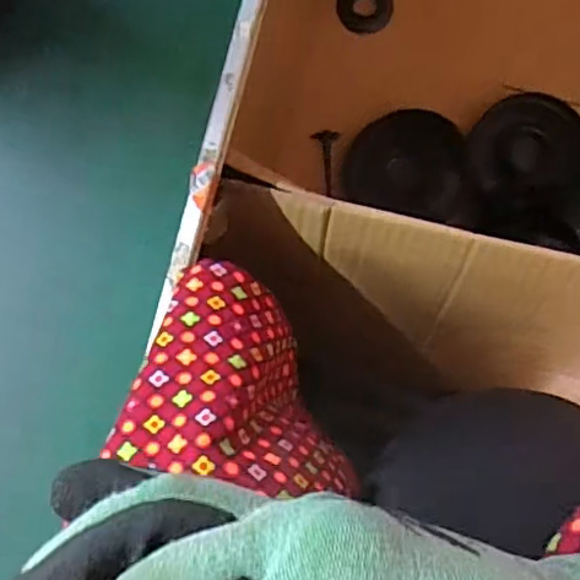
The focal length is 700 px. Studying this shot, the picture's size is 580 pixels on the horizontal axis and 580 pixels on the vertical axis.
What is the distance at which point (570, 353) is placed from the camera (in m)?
0.476

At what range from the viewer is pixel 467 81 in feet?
2.529

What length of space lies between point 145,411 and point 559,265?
247 millimetres

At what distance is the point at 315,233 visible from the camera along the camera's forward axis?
420 millimetres

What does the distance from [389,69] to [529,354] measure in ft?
1.349

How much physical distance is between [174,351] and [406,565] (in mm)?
187

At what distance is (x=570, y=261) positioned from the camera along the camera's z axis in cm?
39.4

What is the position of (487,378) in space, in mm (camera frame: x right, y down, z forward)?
(153, 69, 535)

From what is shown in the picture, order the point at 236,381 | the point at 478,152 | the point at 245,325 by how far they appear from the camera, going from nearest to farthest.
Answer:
the point at 236,381
the point at 245,325
the point at 478,152

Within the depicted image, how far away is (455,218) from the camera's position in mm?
704

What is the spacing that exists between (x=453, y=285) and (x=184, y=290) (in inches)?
7.03

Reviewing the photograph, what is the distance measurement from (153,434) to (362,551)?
16.1cm

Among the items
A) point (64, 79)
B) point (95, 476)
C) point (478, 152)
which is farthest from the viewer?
point (478, 152)

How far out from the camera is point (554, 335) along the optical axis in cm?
45.9

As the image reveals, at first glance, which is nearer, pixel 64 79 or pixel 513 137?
pixel 64 79

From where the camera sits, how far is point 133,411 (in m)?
0.303

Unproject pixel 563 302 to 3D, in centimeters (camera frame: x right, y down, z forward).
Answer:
(16.7, 0.7, 42.1)

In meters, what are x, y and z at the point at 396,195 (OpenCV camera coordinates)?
(0.112, -0.099, 0.730)

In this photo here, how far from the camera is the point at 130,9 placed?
394mm

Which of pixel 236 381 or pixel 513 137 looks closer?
pixel 236 381

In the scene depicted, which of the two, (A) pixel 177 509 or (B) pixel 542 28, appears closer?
(A) pixel 177 509

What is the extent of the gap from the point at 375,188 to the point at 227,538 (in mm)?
605

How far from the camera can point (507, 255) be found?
0.401 m
